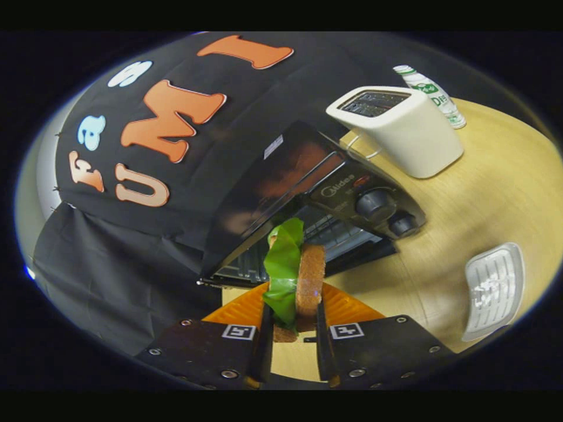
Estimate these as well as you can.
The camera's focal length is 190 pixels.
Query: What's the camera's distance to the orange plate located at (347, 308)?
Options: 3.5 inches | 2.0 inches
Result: 3.5 inches
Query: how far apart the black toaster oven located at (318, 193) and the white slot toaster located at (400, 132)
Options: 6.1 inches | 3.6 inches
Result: 6.1 inches
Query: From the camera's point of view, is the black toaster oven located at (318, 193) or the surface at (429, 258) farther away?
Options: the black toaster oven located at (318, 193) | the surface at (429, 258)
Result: the surface at (429, 258)
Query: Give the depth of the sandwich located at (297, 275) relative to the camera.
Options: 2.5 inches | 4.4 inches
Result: 4.4 inches
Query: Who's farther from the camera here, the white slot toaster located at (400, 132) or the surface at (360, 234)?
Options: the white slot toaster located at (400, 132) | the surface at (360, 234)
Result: the surface at (360, 234)
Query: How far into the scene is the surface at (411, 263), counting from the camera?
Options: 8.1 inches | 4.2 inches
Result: 8.1 inches
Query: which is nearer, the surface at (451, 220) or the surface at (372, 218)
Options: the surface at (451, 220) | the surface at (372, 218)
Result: the surface at (372, 218)
